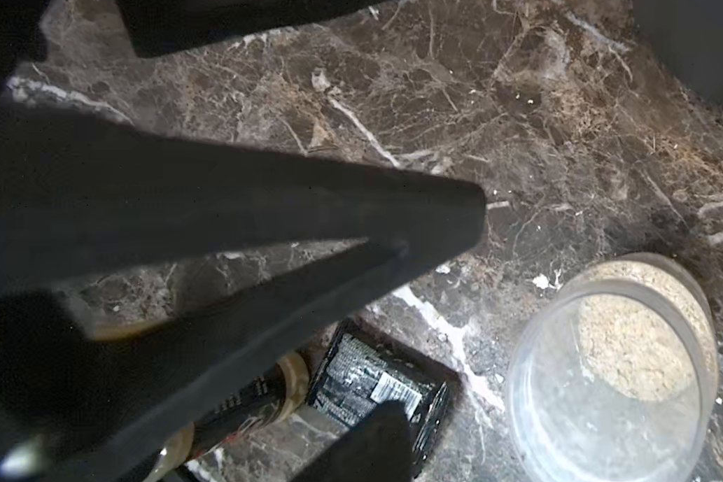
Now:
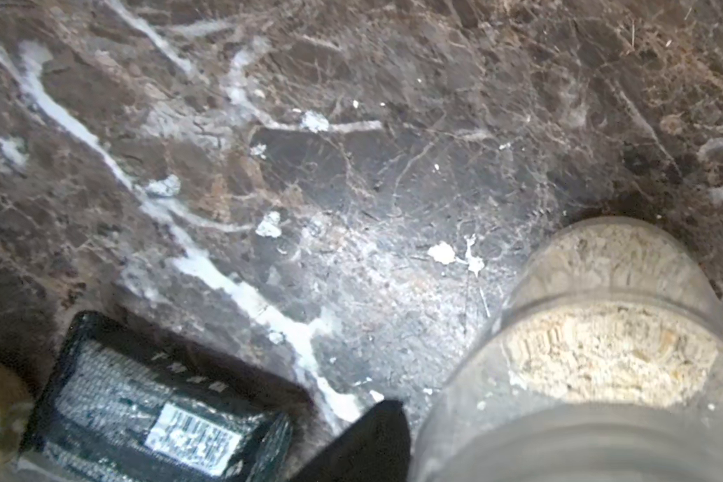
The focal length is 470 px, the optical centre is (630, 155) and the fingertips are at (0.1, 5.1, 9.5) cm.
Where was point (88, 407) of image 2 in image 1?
[344, 372]
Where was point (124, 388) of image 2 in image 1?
[363, 361]
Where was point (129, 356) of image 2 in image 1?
[366, 344]
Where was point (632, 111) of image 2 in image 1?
[655, 188]
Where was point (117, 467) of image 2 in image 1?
[354, 412]
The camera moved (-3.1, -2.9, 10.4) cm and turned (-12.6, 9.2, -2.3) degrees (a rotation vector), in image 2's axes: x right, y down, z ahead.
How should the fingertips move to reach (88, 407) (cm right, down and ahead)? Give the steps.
Same point in image 1: (344, 372)
Lens distortion: small
With the camera's turn undone = (344, 372) rotated by (12.6, -9.2, 2.3) degrees = (249, 261)
Shift in x = 249 - 88 = 161 px
Pixels from centre = 249 - 630 = -381 px
Depth = (focal length * move right - pixels from centre * move ahead) / shift = (470 * (-3.1) - (-381) * 10.4) / 161 = (-1457 - (-3962.4)) / 161 = 2505.4 / 161 = 15.6 cm
Right of the camera ~ -18.0 cm
Down from the camera ~ 7.9 cm
From the fingertips = (right, down, depth) - fingertips = (-18.0, 7.9, 15.6) - (0.1, 5.1, 9.5) = (-18.1, 2.8, 6.1) cm
If I closed now, would that point be between the fingertips? no
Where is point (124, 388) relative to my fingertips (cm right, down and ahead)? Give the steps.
Same point in image 1: (363, 361)
Lens distortion: small
With the camera's turn undone = (363, 361) rotated by (12.6, -9.2, 2.3) degrees = (270, 250)
Shift in x = 270 - 124 = 146 px
Pixels from centre = 270 - 630 = -360 px
Depth = (focal length * move right - pixels from centre * move ahead) / shift = (470 * (-3.1) - (-360) * 10.4) / 146 = (-1457 - (-3744)) / 146 = 2287 / 146 = 15.7 cm
Right of the camera ~ -17.0 cm
Down from the camera ~ 7.2 cm
From the fingertips = (right, down, depth) - fingertips = (-17.0, 7.2, 15.7) - (0.1, 5.1, 9.5) = (-17.1, 2.1, 6.2) cm
If I closed now, would that point be between the fingertips? no
